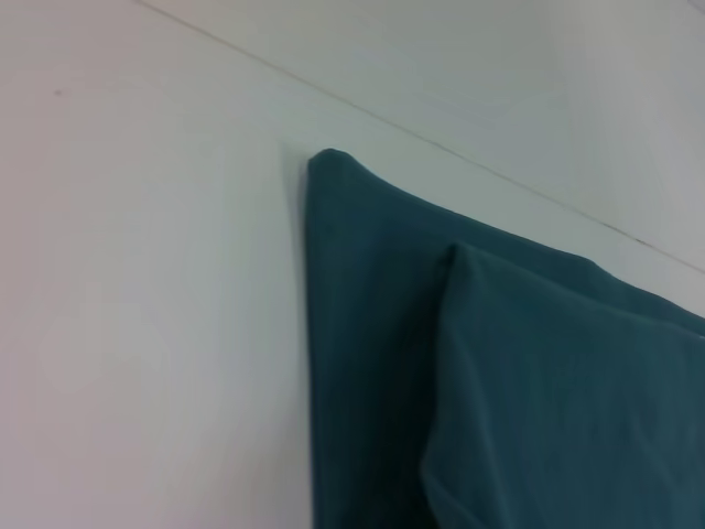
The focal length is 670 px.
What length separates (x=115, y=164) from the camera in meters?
0.246

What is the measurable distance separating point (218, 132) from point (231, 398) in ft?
0.394

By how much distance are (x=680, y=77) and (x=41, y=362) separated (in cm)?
73.3

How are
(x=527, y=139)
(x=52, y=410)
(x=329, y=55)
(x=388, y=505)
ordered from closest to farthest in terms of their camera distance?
(x=52, y=410) → (x=388, y=505) → (x=329, y=55) → (x=527, y=139)

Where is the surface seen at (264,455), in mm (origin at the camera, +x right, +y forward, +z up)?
(-26, 217, -60)

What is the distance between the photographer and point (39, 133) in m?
0.235

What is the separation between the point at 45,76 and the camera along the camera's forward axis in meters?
0.250

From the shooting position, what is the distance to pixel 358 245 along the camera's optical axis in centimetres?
28.9

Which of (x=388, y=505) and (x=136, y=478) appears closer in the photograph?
(x=136, y=478)

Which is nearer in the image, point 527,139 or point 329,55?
point 329,55

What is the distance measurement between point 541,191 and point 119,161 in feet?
0.863

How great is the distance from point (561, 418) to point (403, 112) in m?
0.182

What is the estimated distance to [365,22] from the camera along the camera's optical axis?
40.6 cm

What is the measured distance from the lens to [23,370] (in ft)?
0.620

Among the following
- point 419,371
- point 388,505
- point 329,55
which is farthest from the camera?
point 329,55

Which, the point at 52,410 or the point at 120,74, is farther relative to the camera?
the point at 120,74

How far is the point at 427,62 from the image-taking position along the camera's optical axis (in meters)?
0.423

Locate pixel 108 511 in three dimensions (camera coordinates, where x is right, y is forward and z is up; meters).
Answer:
(-0.063, 0.181, -0.065)

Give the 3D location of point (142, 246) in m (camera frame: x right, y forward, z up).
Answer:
(-0.070, 0.233, 0.008)

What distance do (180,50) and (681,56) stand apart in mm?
678

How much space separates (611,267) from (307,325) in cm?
24.0

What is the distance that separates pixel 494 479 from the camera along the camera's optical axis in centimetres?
25.0

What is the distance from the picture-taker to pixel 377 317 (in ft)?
0.892
